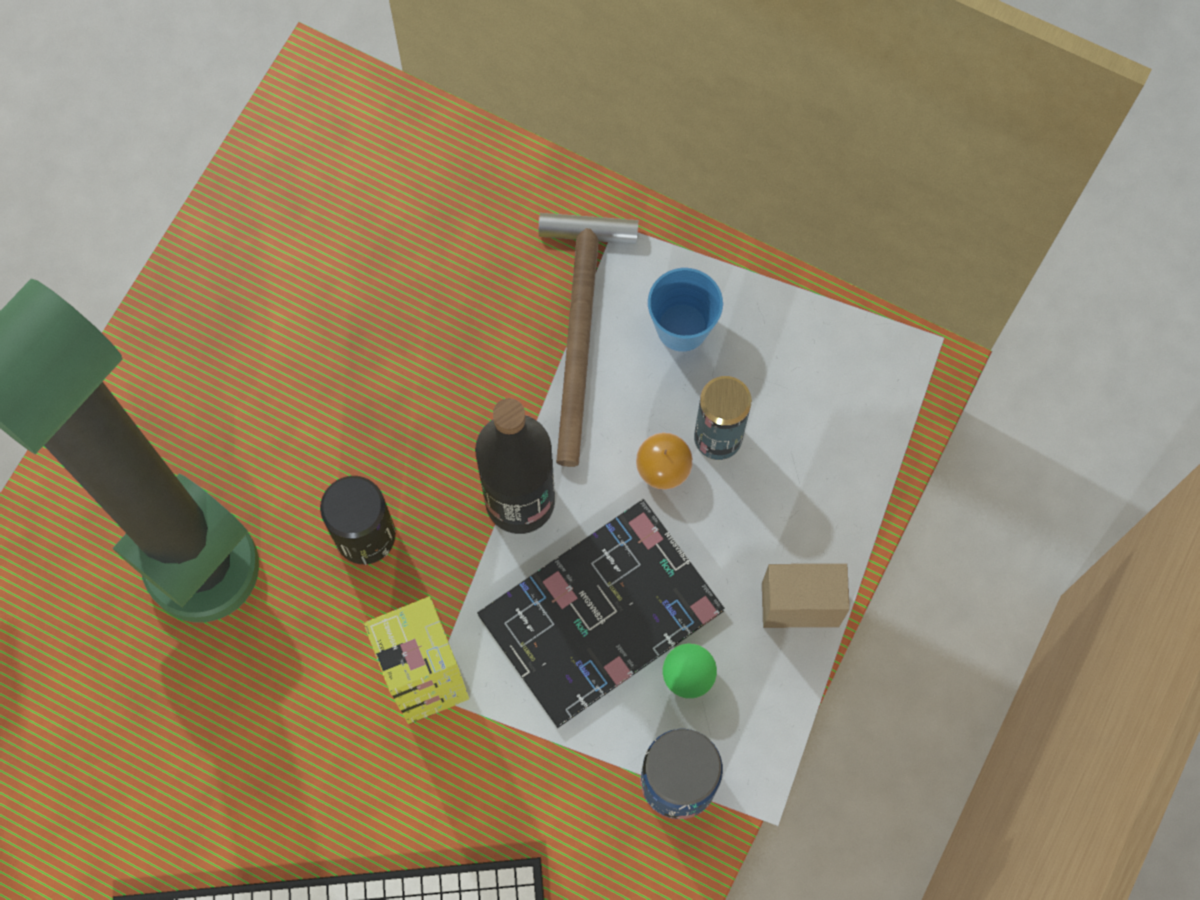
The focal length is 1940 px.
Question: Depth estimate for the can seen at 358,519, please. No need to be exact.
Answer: Depth: 2.0 metres.

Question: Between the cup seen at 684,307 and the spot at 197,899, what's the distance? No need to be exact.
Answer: 0.8 metres

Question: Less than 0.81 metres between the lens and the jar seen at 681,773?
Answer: nope

